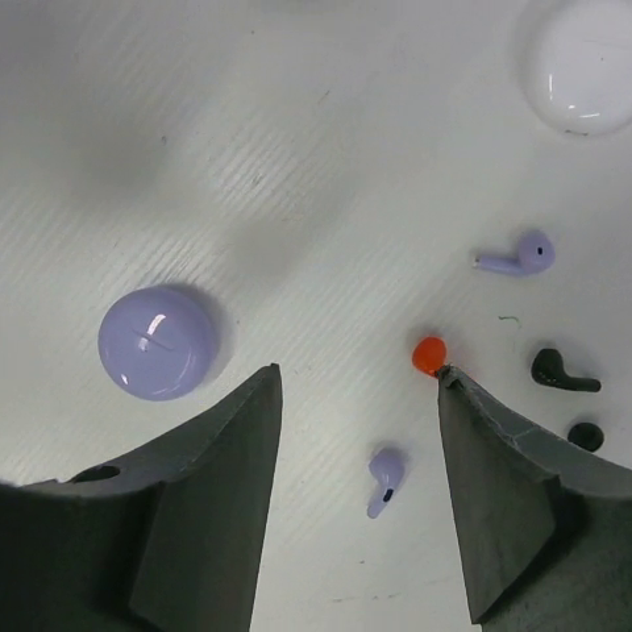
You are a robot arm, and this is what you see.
How big is the gap between the gripper tips and the lilac case seen at (154,344)? Answer in a sentence.
Answer: From the fingertips, the distance to the lilac case seen at (154,344) comes to 10.8 centimetres.
